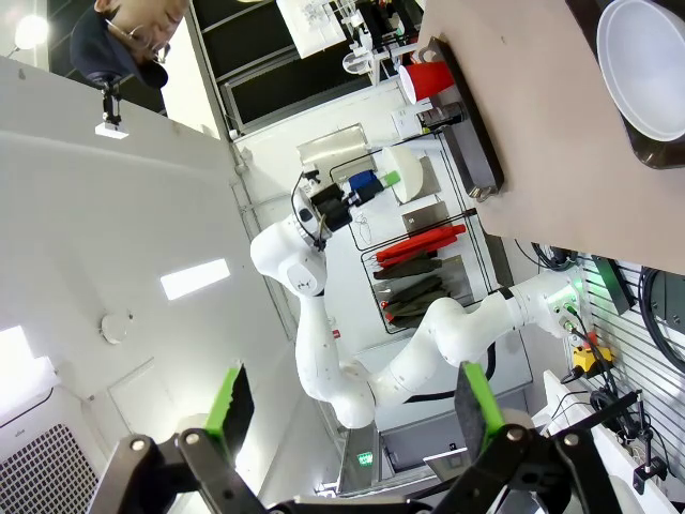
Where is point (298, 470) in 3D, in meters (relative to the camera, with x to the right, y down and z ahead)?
(-0.466, 1.900, 3.233)

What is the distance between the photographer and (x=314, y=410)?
13.909ft

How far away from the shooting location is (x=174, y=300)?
94.45 inches

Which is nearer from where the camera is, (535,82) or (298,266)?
(535,82)

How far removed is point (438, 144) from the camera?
406.3 cm

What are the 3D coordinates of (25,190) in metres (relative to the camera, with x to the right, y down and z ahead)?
(-1.479, -0.345, 1.308)

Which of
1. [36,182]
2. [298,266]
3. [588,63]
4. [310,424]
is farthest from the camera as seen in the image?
[310,424]

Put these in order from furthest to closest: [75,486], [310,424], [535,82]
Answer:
[310,424]
[75,486]
[535,82]

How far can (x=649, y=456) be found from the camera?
0.55 meters

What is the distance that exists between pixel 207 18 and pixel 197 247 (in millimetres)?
2782

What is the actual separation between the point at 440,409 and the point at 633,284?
15.274 feet

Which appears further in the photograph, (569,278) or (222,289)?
(222,289)

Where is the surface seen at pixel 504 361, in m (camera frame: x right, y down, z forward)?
(1.889, 1.159, 4.337)

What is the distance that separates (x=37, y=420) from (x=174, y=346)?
118.2cm

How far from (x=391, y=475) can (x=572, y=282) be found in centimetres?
445.6

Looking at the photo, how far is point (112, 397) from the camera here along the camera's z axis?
1.54 metres

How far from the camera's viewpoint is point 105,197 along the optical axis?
1.93 metres

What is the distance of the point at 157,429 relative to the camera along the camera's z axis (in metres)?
1.77

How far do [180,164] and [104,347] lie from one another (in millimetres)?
1845

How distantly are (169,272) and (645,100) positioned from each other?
2633 mm

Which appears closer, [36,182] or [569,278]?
[569,278]

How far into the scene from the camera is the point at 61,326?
1.37 meters

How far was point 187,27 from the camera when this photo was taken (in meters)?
3.33
